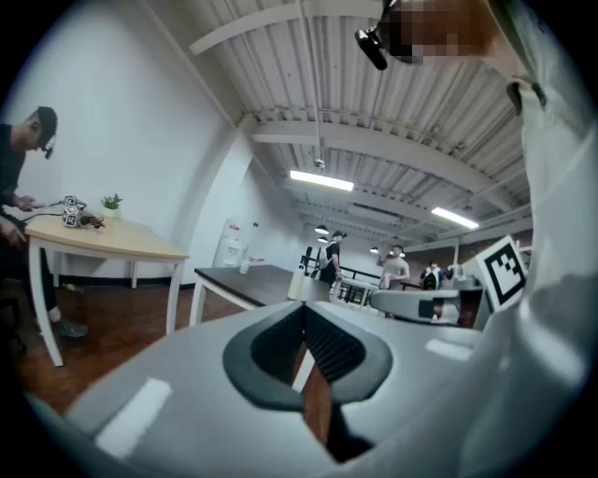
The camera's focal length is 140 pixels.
the spot at x=284, y=213 vs the spot at x=219, y=208 farther:
The spot at x=284, y=213.
deeper of the spot at x=367, y=241 and the spot at x=266, y=211:
The spot at x=367, y=241.
the spot at x=407, y=205 z-depth:
3.0 m.
the spot at x=410, y=151 camera depth:
1.4 m.
the spot at x=421, y=244 camera distance:
4.1 m.
the spot at x=421, y=244 → the spot at x=219, y=208 length:
5.9 m.
range the spot at x=266, y=211 to the spot at x=367, y=241:
3.8 m.
